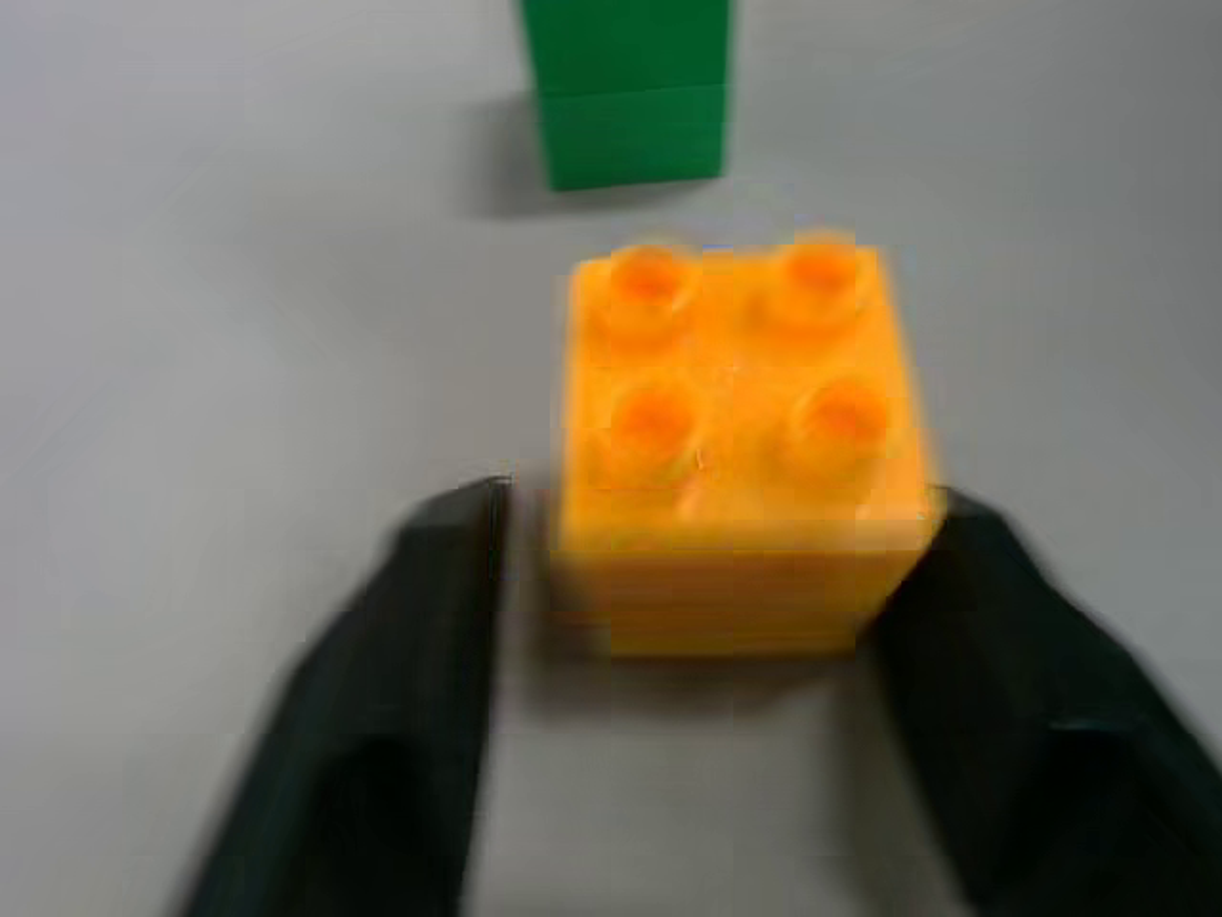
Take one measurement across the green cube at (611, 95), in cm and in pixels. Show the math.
Physical size: about 3.1 cm
Opposite edges: (537, 95), (728, 95)
Apparent size = 728 - 537 = 191 px
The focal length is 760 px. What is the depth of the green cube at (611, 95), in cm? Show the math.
Distance from the camera = focal length * physical size / apparent size = 760 * 3.1 / 191 = 12.3 cm
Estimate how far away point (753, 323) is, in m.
0.079
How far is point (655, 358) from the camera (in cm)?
7.7
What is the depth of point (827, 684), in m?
0.091
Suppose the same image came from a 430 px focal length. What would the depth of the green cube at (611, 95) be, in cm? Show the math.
Distance from the camera = focal length * physical size / apparent size = 430 * 3.1 / 191 = 7.0 cm
